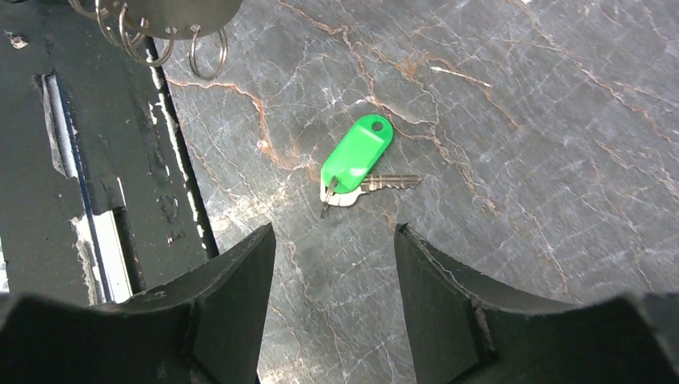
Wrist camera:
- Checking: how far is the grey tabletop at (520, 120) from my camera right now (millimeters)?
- It's roughly 181 millimetres from the lens.
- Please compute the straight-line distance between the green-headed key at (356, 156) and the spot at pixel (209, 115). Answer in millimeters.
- Close to 92 millimetres.
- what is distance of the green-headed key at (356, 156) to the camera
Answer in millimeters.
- About 180 millimetres from the camera.
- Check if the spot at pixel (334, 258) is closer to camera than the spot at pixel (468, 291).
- nope
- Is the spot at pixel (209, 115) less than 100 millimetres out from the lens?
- nope
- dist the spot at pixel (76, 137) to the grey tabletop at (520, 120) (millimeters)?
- Around 256 millimetres.
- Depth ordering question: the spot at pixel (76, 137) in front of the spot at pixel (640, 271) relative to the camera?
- nope
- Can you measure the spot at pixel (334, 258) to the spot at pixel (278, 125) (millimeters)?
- 81 millimetres
